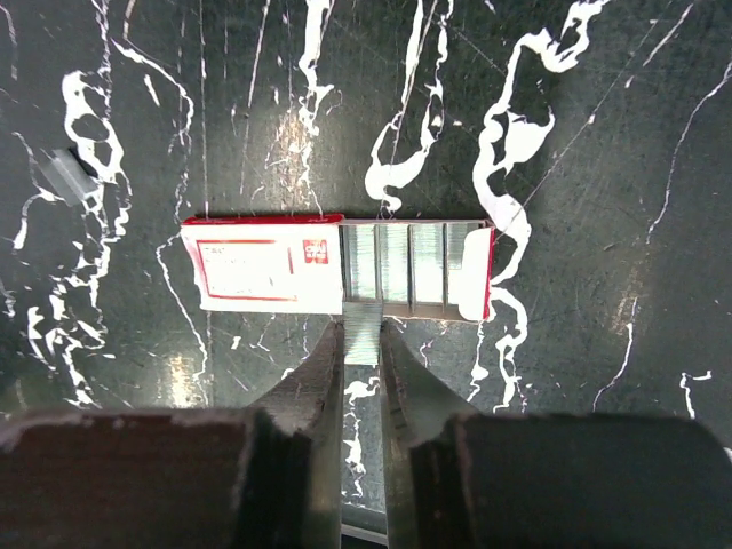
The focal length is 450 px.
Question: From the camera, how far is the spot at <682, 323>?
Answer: 16.9 centimetres.

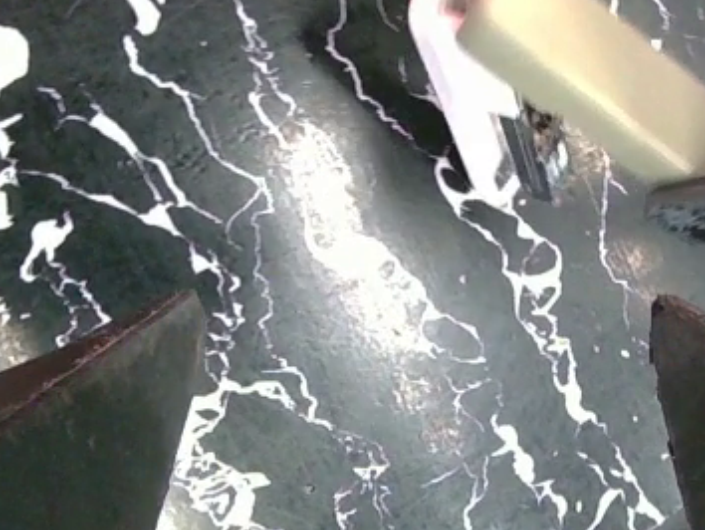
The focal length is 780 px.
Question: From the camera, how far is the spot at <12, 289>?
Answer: 25.6 centimetres.

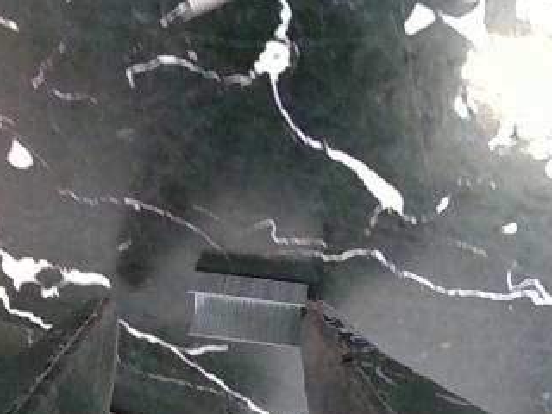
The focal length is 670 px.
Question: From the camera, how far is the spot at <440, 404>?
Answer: 8.8 centimetres.

